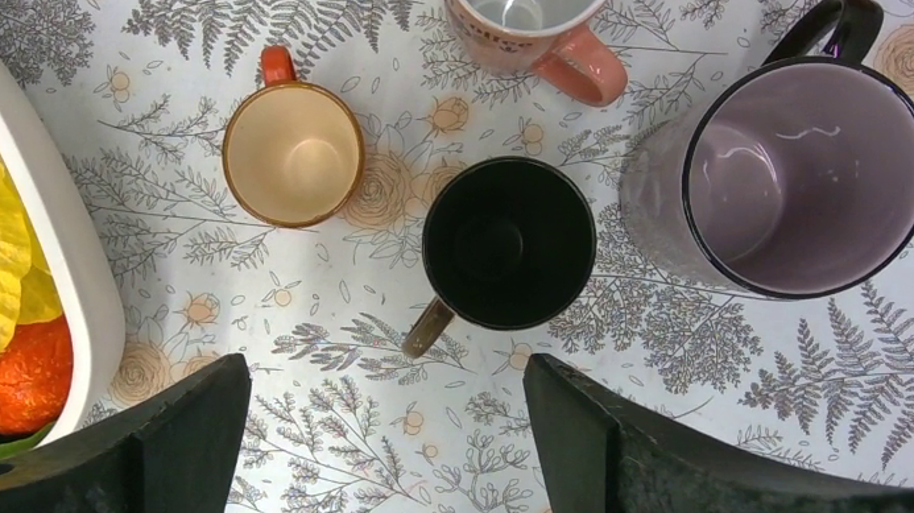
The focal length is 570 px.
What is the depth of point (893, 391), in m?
0.296
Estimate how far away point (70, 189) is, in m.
0.290
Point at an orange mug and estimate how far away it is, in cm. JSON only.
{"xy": [292, 150], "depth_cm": 29.9}
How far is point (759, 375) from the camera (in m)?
0.301
